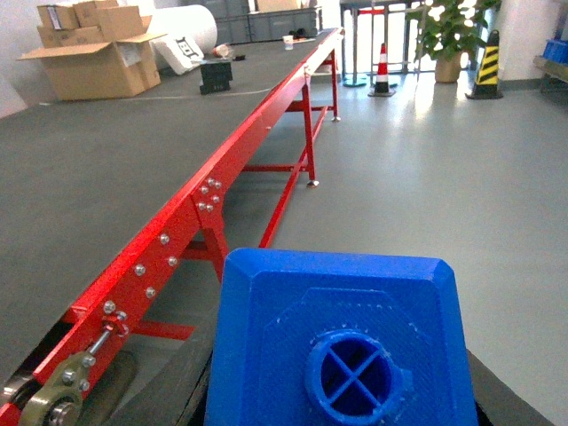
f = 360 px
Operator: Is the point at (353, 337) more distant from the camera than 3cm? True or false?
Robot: true
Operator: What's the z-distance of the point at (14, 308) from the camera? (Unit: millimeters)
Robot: 537
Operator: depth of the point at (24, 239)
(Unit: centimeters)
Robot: 71.2
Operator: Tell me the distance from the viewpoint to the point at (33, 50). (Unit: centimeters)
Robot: 184.0
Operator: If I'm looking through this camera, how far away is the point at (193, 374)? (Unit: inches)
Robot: 2.6
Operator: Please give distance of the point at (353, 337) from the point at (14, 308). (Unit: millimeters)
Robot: 648
